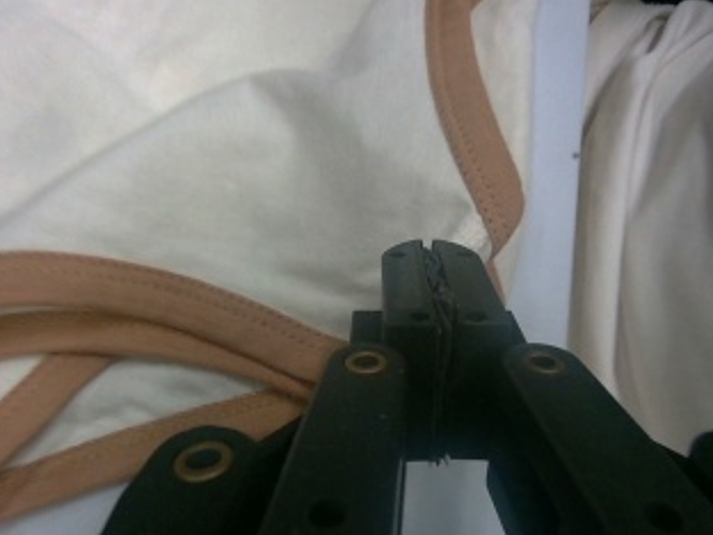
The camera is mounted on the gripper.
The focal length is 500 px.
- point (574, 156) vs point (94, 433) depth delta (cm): 4.0
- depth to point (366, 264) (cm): 11.4
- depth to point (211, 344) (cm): 11.6
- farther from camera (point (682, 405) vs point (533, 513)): point (682, 405)
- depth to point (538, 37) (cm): 17.2
